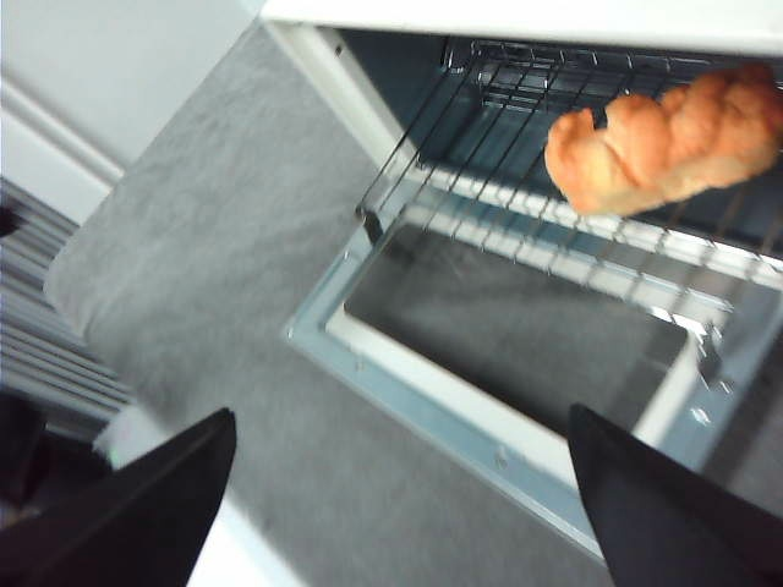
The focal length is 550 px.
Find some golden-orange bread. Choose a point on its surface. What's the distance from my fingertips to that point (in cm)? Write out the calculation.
Where the fingertips would meet: at (405, 424), depth: about 12.3 cm
Golden-orange bread: at (713, 131), depth: about 24.7 cm
Forward = object depth - fingertip depth = 24.7 - 12.3 = 12.4 cm
Right of the fingertips: about 13.8 cm
Down from the fingertips: about -10.1 cm
Total distance = sqrt(forward^2 + right^2 + down^2) = sqrt(12.4^2 + 13.8^2 + (-10.1)^2) = 21.1 cm
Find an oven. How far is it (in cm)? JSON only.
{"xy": [480, 308], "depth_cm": 40.5}
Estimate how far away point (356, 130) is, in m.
0.417
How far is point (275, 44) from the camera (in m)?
0.752
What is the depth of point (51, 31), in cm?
120.9
